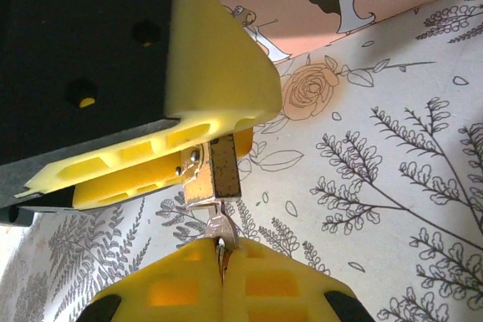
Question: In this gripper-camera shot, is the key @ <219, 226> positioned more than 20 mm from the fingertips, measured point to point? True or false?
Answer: False.

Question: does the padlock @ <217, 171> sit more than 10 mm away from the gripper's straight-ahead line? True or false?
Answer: True.

